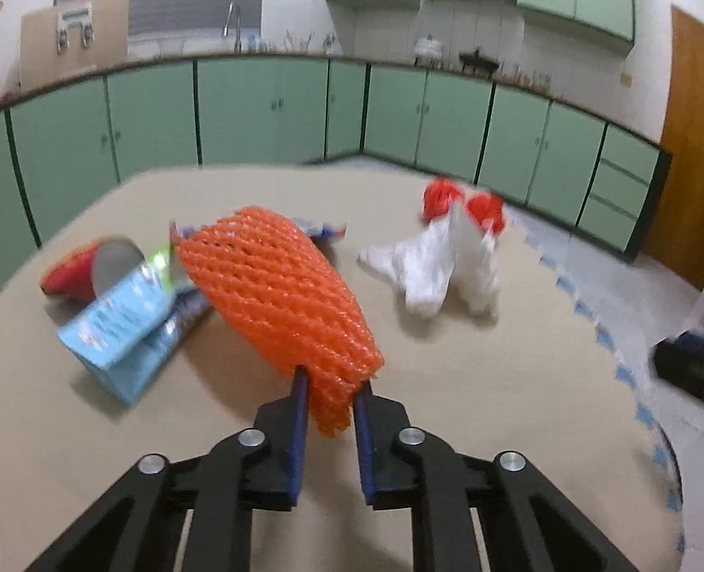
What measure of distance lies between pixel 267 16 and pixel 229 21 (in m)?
0.34

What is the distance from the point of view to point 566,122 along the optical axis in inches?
55.53

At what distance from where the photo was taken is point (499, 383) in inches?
6.91

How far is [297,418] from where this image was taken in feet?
0.29

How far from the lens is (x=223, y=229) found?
153 millimetres

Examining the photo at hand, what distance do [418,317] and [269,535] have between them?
0.16 metres

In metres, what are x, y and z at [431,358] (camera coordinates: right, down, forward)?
(0.048, 0.043, 0.189)

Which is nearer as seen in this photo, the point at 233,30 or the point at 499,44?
the point at 233,30

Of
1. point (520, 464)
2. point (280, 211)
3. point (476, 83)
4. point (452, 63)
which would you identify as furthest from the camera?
point (452, 63)

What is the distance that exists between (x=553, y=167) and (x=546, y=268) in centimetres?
178.5

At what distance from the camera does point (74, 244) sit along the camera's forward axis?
255 millimetres

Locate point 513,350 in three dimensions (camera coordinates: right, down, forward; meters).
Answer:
(0.108, 0.043, 0.198)

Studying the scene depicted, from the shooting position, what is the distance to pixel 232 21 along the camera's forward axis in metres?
1.49

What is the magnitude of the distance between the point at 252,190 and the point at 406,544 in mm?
381

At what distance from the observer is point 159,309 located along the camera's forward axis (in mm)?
165

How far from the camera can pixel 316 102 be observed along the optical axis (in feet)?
5.90

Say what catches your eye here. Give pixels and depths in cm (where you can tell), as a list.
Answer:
- red cup-like wrapper (83,268): 16.1 cm
- orange foam net sleeve (276,295)
- light blue packet (126,327): 14.7 cm
- wooden door (695,150)

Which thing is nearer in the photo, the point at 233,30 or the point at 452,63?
the point at 233,30
